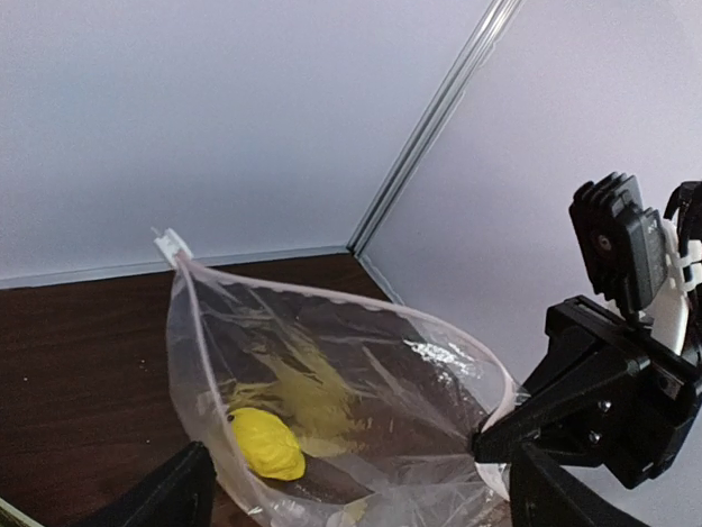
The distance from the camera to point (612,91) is 46.1 centimeters.
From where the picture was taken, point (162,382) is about 37.7 centimeters away.
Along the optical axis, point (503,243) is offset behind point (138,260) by 11.9 centimeters.
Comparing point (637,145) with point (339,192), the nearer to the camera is point (637,145).
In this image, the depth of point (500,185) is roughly 61.4 centimeters.
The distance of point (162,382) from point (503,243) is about 56.1 centimeters.
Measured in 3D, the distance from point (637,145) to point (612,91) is 9.7 centimeters.
